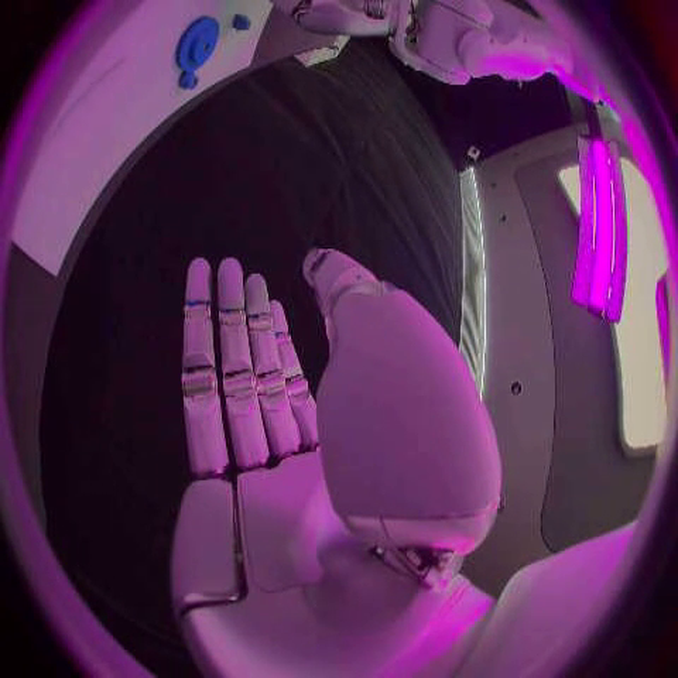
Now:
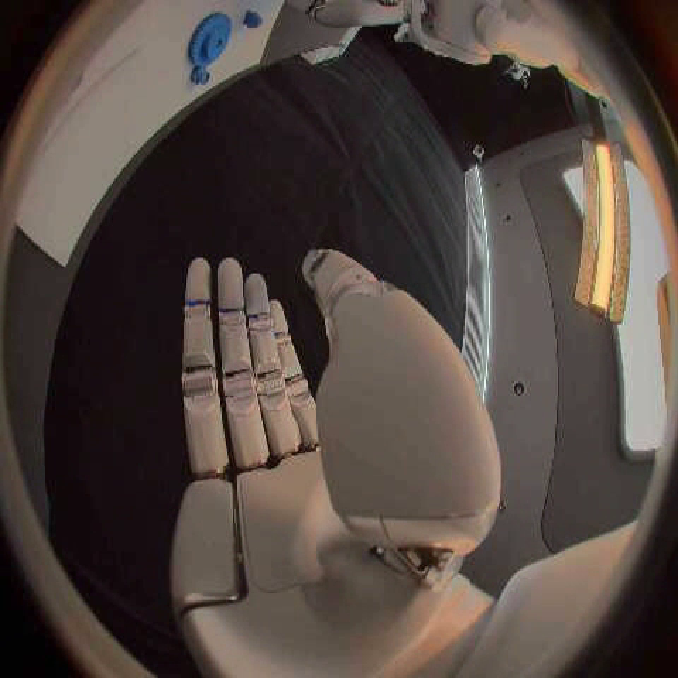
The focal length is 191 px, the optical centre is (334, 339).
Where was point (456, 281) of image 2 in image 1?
[452, 281]
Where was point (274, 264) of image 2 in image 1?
[273, 265]
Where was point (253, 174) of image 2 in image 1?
[248, 176]
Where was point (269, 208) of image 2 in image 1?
[263, 210]
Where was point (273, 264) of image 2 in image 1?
[272, 265]
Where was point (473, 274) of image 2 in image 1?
[469, 274]
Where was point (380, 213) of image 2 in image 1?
[376, 215]
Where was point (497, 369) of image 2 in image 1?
[495, 369]
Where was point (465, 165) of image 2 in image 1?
[460, 167]
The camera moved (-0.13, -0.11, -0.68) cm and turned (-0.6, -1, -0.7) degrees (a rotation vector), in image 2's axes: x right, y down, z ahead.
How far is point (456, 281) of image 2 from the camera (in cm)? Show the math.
In image 1: (452, 281)
Lens distortion: too large to triangulate
Estimated depth: about 125.1 cm
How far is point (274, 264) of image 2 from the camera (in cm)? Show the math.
In image 1: (273, 265)
Lens distortion: too large to triangulate
Estimated depth: about 56.8 cm
